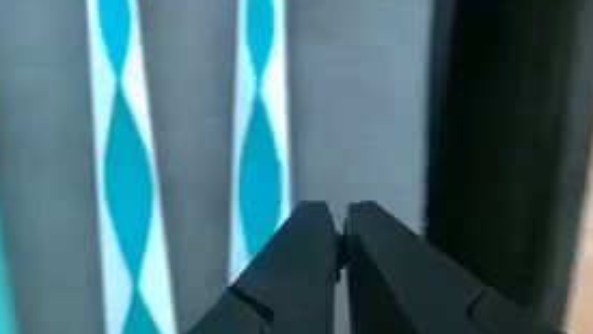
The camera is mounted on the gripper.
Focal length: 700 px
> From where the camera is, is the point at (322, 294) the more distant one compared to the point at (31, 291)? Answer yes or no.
No.
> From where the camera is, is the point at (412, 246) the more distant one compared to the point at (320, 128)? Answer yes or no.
No.
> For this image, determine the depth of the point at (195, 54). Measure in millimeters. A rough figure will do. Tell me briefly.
Looks like 137mm.
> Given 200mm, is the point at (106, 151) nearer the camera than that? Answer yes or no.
Yes.
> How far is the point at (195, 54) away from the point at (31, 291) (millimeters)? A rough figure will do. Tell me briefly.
Close to 57mm.
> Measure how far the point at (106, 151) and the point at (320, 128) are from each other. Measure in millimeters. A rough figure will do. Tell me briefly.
Best guess: 42mm.
